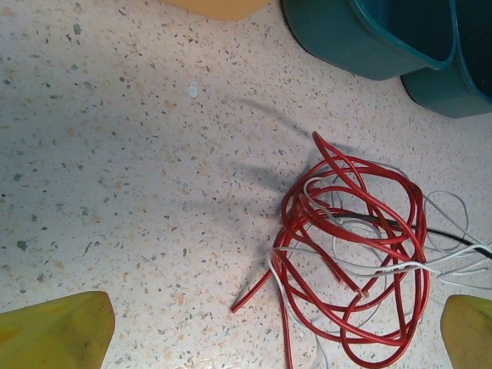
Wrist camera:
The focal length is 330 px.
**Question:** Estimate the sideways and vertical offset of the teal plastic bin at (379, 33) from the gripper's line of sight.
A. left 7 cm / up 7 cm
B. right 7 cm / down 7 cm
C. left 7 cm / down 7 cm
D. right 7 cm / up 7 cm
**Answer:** D

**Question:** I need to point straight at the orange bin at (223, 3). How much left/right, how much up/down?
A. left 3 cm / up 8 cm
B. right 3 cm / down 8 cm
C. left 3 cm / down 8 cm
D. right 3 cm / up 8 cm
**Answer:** A

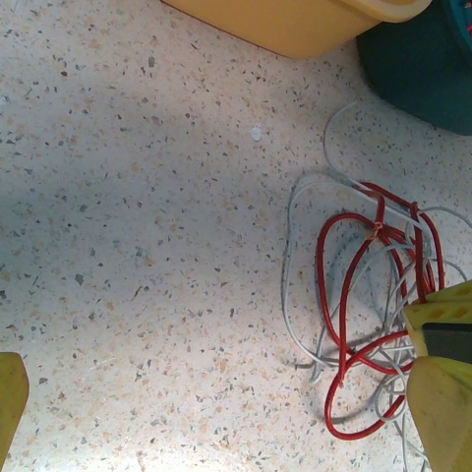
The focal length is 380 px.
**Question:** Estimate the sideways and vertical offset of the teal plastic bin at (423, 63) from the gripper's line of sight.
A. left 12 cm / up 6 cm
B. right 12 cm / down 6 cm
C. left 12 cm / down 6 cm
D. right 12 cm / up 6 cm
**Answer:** D

